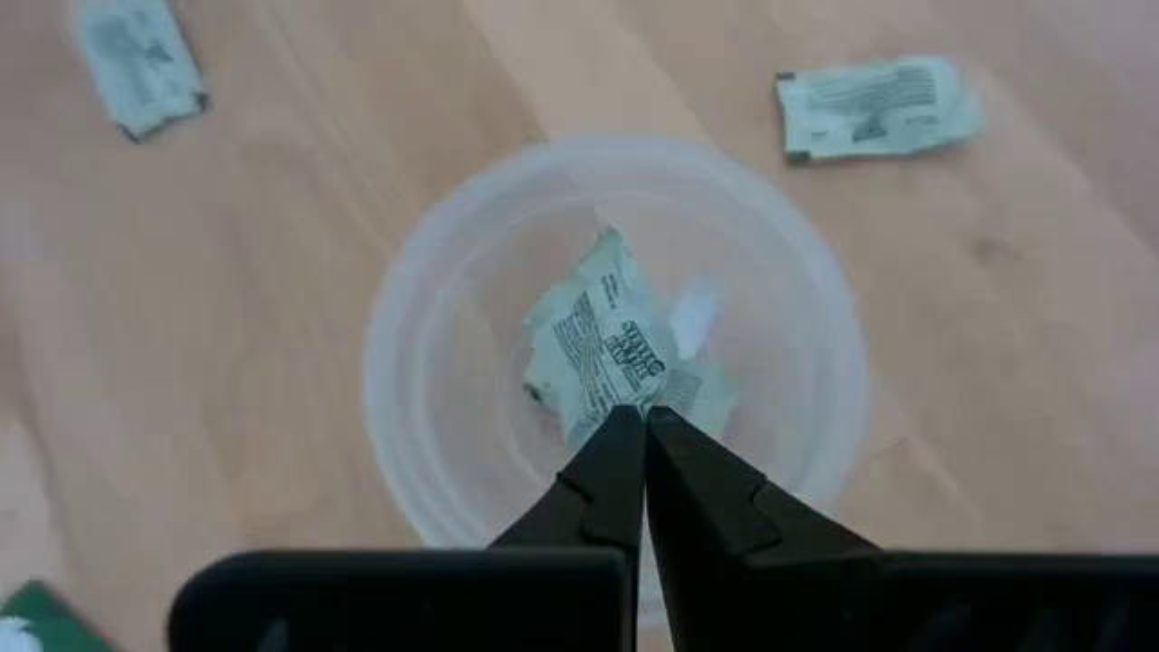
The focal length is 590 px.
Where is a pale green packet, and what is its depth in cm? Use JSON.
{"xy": [895, 107], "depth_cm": 18.8}
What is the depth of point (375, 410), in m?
0.176
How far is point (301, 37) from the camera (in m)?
0.213
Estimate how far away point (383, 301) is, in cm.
18.4
